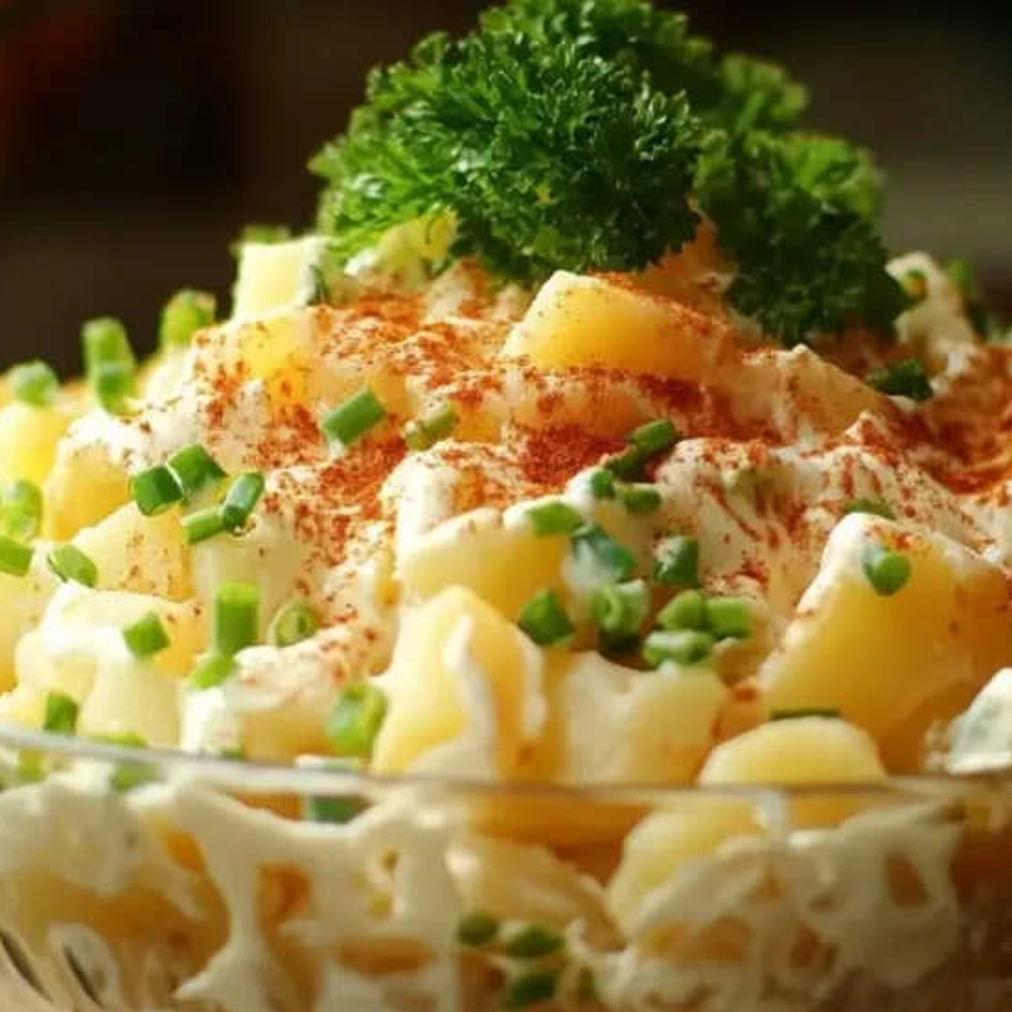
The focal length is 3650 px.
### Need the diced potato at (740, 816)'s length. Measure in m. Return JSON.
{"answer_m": 0.030}

